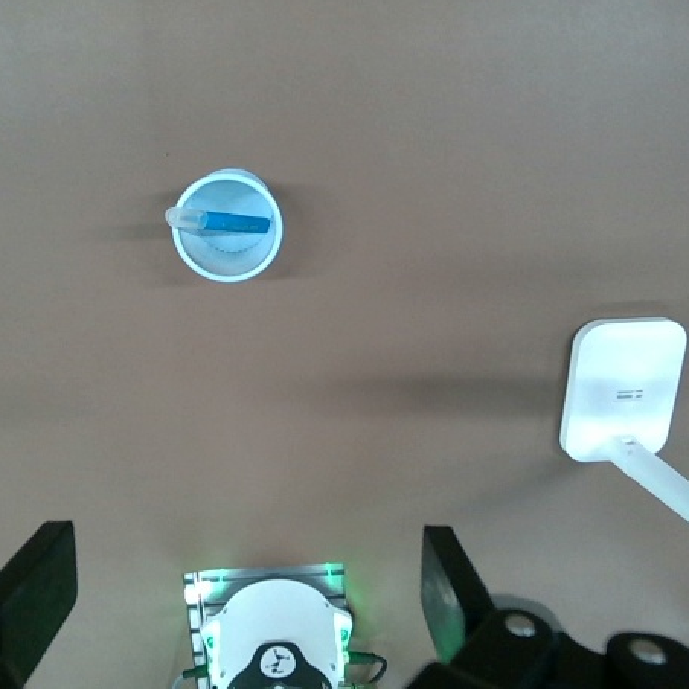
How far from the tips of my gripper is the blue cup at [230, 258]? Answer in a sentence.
Measured from the fingertips, the blue cup at [230, 258] is 416mm away.

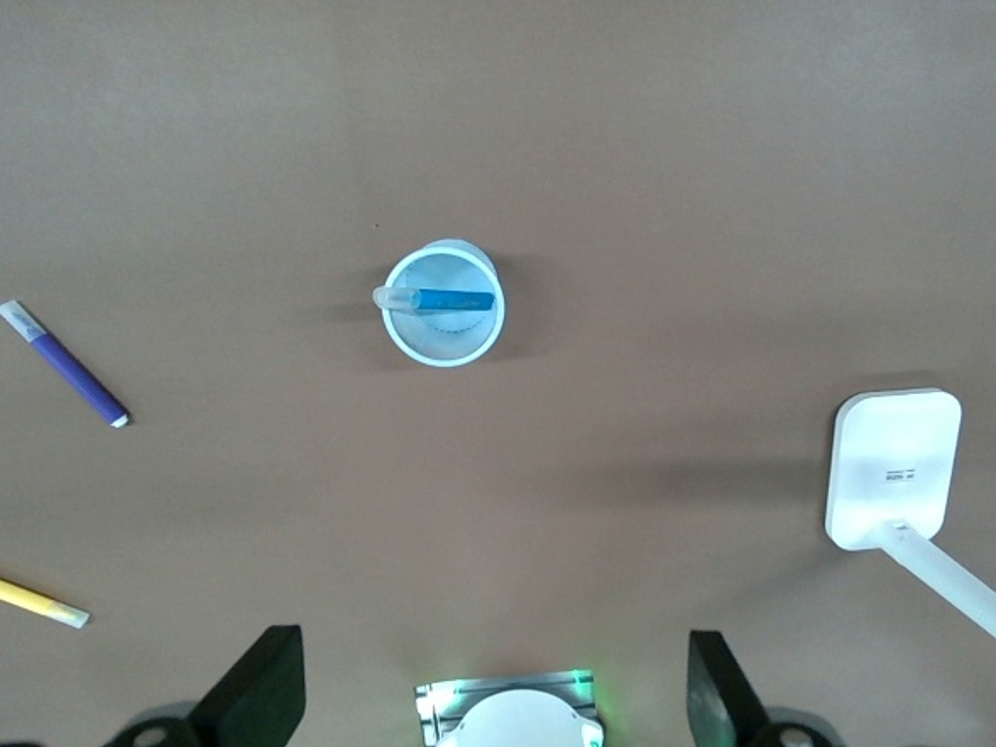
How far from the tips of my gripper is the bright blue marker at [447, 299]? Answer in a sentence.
Measured from the fingertips, the bright blue marker at [447, 299] is 395mm away.

